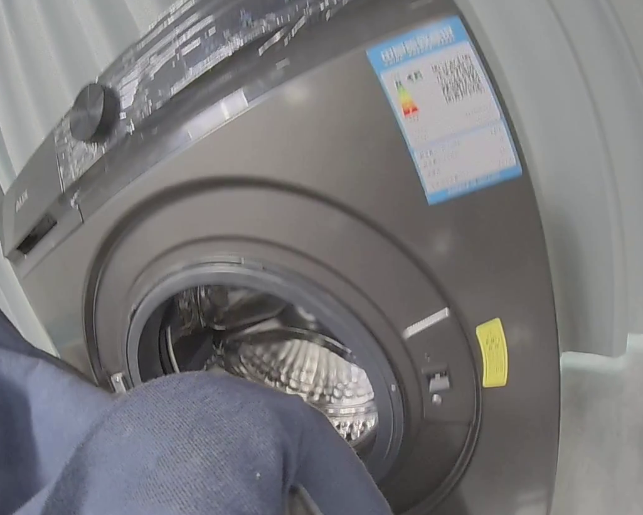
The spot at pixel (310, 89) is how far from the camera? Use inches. 8.6 in
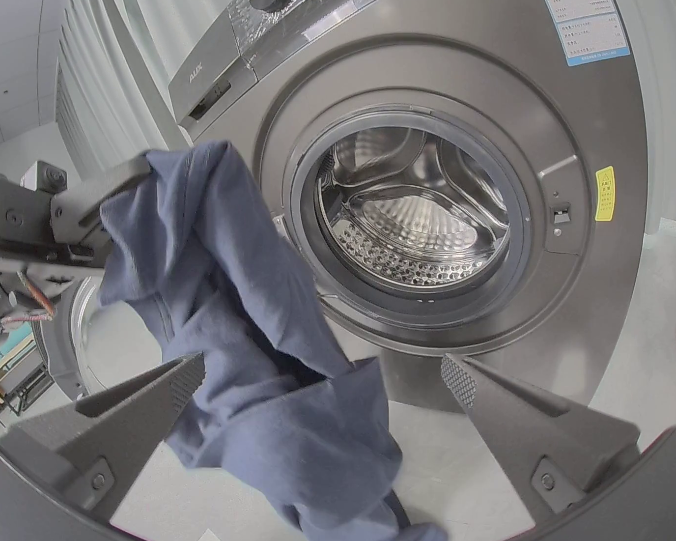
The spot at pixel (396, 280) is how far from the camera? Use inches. 19.0 in
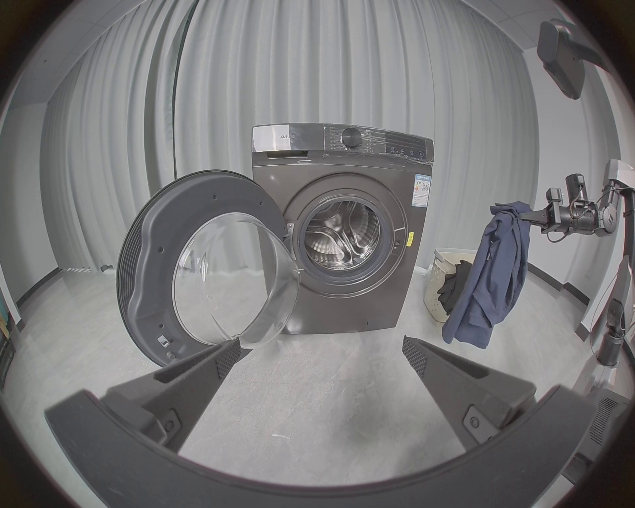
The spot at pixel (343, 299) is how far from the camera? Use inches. 26.9 in
